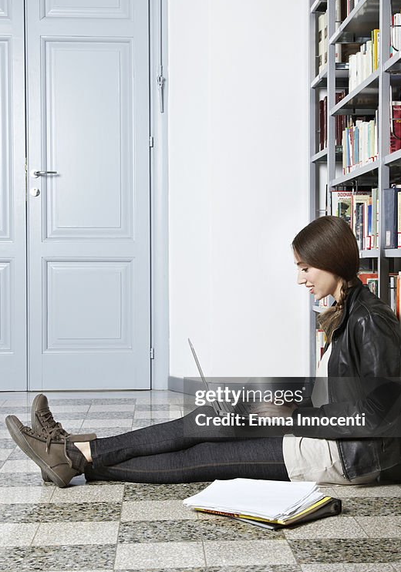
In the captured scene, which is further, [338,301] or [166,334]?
[166,334]

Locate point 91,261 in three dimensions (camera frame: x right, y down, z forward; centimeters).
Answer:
(-66, -15, 495)

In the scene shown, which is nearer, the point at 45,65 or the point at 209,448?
the point at 209,448

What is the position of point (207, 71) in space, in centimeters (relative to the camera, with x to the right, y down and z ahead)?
(4, -121, 461)

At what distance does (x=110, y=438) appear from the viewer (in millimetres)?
2750

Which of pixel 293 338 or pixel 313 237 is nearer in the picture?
pixel 313 237

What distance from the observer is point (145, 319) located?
4.97m

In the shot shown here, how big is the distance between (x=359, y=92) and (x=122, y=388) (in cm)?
239

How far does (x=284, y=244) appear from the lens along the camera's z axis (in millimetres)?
4482

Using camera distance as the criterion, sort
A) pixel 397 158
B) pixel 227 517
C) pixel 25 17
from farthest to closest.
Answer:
1. pixel 25 17
2. pixel 397 158
3. pixel 227 517

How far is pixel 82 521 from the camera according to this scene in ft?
7.92

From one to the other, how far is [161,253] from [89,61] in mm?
1223

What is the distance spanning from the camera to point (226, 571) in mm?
1995

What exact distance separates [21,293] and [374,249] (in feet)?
8.06

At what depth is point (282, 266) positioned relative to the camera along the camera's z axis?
176 inches

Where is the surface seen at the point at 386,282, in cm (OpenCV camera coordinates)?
(70, -1, 307)

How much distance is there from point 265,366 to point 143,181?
1.36m

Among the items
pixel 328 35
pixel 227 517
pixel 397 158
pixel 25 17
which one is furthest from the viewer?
pixel 25 17

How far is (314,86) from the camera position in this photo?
14.3ft

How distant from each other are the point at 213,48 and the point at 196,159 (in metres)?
0.65

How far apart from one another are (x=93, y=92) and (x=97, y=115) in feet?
0.44

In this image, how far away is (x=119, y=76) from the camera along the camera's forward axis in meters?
4.90

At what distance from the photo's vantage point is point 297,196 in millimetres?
4476
